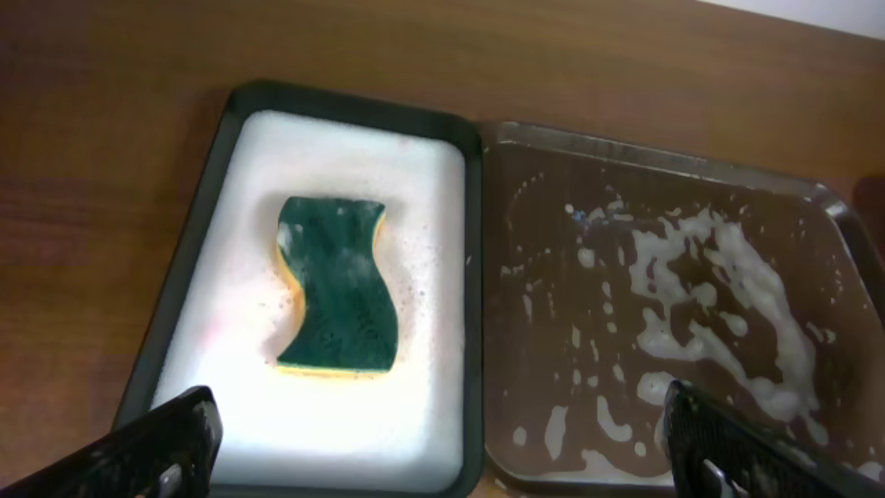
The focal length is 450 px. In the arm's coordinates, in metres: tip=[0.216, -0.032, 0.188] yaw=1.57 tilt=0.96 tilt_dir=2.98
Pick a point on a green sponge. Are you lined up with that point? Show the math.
Green sponge: at (349, 334)
Going straight down, the gripper lands at: (370, 458)
Error right in the image ≈ -0.019 m
Error up in the image ≈ 0.065 m
Image right, in the arm's axes = (cos(yaw), sin(yaw)) = (cos(1.57), sin(1.57)) = (0.001, 1.000)
Image up, in the arm's axes = (-sin(yaw), cos(yaw)) = (-1.000, 0.001)
Move = error right * image right + error up * image up = -0.019 * (0.001, 1.000) + 0.065 * (-1.000, 0.001) = (-0.065, -0.019) m
New position = tip + move = (0.216, -0.032) + (-0.065, -0.019) = (0.151, -0.051) m
Length of the move = sqrt((-0.065)^2 + (-0.019)^2) = 0.068 m
Lined up (within 0.02 m)? 0.068 >= 0.02, so no
